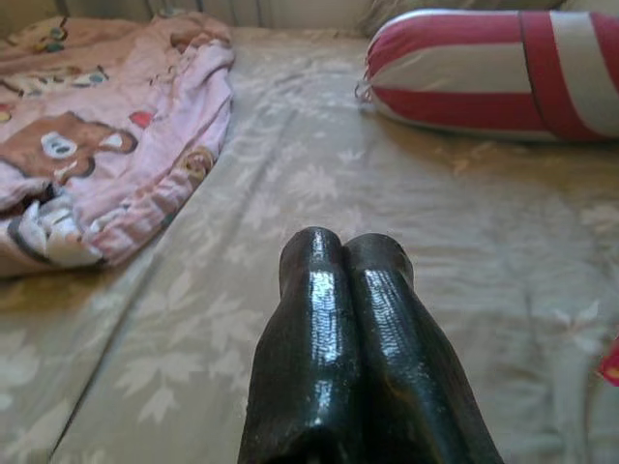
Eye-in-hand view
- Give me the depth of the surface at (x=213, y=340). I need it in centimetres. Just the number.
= 39.1
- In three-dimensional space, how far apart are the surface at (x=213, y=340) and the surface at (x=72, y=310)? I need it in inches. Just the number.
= 6.3
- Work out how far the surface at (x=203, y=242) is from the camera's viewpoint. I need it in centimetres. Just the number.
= 50.0
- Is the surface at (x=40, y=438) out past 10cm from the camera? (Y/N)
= Y
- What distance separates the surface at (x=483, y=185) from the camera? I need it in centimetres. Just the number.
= 60.8
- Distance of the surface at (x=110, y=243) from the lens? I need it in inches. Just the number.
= 17.7
